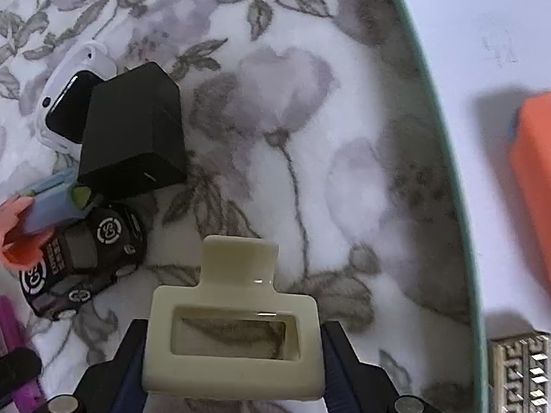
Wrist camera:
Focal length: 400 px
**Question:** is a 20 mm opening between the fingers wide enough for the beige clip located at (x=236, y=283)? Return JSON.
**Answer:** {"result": false}

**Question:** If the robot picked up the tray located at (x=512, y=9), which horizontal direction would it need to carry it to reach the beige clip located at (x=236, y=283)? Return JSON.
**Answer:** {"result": "left"}

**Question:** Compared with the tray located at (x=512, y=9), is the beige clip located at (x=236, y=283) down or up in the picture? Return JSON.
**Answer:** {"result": "down"}

